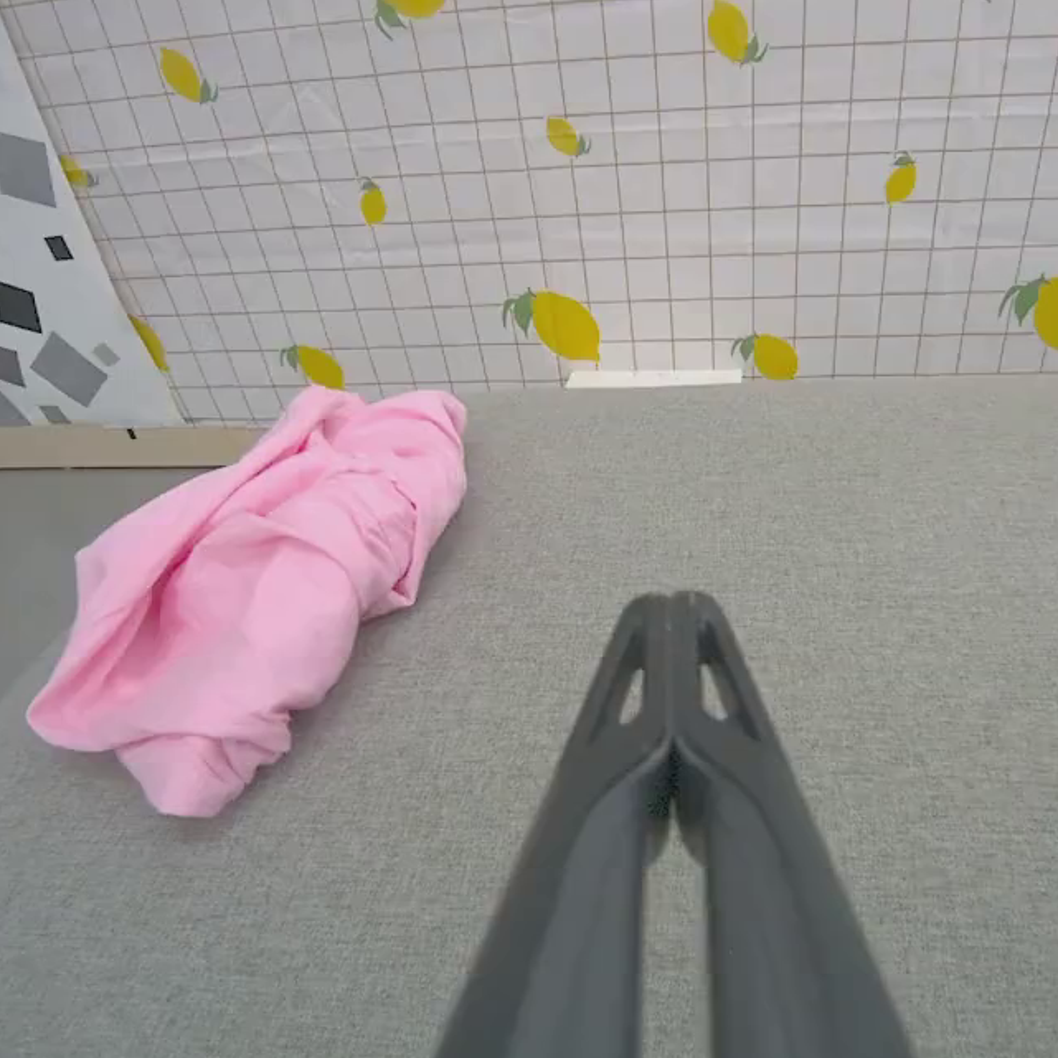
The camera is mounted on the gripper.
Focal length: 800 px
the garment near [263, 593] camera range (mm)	277
